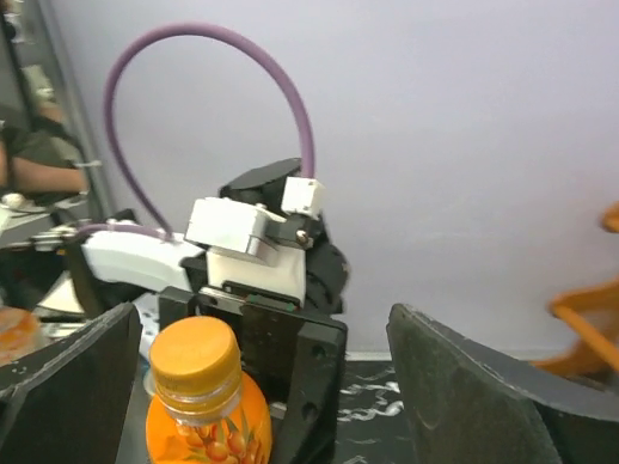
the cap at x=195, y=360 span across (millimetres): 39
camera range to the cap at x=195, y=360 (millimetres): 197
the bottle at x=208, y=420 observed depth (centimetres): 20.9
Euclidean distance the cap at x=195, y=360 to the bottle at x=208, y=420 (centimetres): 3.2
